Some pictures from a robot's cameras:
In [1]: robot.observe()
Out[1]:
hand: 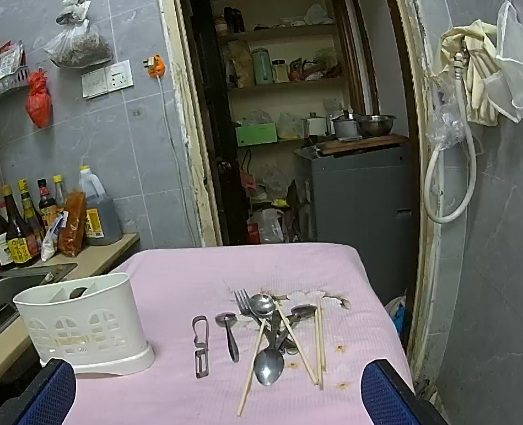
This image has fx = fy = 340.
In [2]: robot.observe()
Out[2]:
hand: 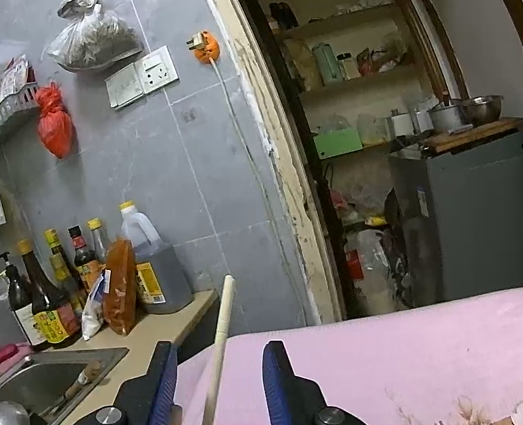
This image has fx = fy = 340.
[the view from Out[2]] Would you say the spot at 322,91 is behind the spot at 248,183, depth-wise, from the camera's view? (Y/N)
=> Y
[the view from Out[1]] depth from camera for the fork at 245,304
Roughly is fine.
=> 559 mm, roughly.
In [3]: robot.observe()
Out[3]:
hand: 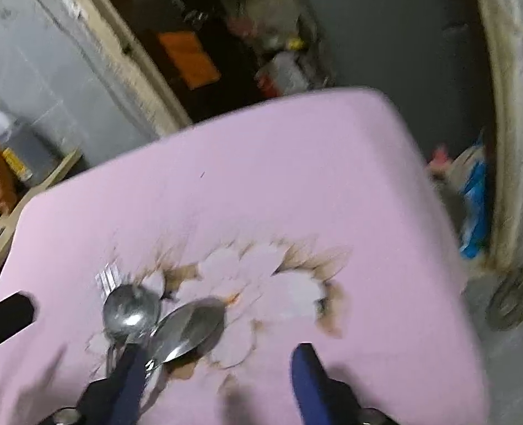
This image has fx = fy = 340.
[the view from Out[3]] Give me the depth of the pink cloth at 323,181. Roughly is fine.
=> 233 mm from the camera.
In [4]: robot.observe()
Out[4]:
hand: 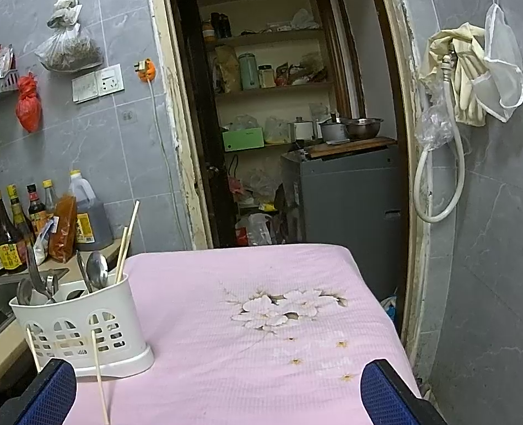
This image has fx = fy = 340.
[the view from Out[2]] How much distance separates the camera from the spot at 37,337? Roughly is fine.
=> I'd say 640 mm.
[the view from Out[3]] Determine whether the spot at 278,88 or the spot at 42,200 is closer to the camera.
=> The spot at 42,200.
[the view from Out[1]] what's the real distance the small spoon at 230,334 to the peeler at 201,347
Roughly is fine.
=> The distance is about 46 mm.
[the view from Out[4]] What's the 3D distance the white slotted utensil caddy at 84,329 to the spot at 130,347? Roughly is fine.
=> 66 mm or so.
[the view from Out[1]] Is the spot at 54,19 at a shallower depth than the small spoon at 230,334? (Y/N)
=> N
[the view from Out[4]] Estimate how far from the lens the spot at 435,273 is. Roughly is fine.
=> Maybe 1038 mm.
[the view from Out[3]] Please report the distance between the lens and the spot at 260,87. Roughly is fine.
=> Looks like 1446 mm.
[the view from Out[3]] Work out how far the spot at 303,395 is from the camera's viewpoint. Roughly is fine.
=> Estimated at 97 mm.
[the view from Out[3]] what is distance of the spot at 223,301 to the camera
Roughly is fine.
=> The camera is 194 mm from the spot at 223,301.
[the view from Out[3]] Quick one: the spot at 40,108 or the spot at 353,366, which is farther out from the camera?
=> I think the spot at 40,108.
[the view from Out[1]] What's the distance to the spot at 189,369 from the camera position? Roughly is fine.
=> Looks like 401 mm.
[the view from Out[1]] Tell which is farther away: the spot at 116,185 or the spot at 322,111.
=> I'd go with the spot at 322,111.
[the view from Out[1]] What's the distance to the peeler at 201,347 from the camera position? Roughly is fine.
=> The camera is 448 mm from the peeler at 201,347.
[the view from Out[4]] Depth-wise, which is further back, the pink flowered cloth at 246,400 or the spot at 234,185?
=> The spot at 234,185, it's more distant.
